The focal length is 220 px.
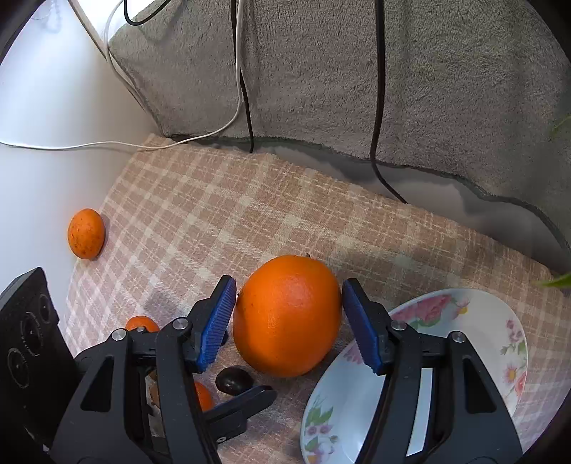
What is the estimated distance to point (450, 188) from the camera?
0.516 ft

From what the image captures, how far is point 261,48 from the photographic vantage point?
120 mm

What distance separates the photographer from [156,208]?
0.757 feet

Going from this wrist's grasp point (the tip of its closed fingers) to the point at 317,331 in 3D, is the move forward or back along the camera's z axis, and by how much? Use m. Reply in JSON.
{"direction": "back", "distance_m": 0.029}

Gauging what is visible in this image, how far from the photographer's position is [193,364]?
0.198 ft

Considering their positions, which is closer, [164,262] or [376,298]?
[376,298]

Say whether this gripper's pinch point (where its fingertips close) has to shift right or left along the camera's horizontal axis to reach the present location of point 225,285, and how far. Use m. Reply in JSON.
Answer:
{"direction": "left", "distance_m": 0.032}

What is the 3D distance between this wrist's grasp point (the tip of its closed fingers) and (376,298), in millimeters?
70

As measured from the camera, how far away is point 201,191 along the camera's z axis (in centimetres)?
22.4

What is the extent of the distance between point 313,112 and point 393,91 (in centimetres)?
7.1

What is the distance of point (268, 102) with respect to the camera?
172mm

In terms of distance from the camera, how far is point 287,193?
0.651 feet

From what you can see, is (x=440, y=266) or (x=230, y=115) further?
(x=230, y=115)

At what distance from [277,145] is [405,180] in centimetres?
13.2

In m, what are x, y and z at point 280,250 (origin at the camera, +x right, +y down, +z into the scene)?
(-0.005, 0.021, 0.178)

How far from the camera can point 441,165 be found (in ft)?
0.449

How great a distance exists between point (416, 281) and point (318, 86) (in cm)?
16.2

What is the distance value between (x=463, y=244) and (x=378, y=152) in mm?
110

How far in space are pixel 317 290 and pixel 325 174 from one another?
0.433ft

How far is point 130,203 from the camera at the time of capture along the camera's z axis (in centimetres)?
25.0

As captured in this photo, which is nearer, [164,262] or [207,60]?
[207,60]

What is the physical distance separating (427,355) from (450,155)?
137mm

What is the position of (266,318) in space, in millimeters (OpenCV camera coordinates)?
(-10, 46, 100)

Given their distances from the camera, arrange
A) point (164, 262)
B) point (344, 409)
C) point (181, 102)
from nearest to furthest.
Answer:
point (344, 409), point (164, 262), point (181, 102)

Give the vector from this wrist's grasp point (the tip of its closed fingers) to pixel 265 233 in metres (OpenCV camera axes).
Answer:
(-0.019, -0.029, 0.058)

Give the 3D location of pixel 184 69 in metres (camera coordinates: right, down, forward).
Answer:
(-0.104, -0.158, 0.163)

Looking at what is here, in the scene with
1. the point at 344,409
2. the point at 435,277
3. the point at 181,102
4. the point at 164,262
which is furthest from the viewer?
the point at 181,102
